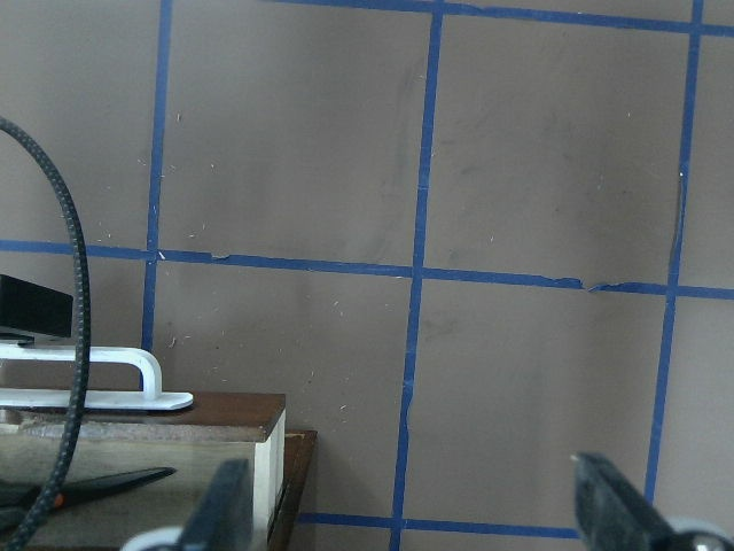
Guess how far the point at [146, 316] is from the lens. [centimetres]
roughly 49.0cm

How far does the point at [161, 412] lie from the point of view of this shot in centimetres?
roughly 36.3cm

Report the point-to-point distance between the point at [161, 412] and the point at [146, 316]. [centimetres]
roughly 15.3cm

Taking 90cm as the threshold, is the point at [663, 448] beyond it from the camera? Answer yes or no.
no

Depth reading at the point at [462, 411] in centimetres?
roughly 49.9cm

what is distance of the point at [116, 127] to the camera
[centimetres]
roughly 48.0cm

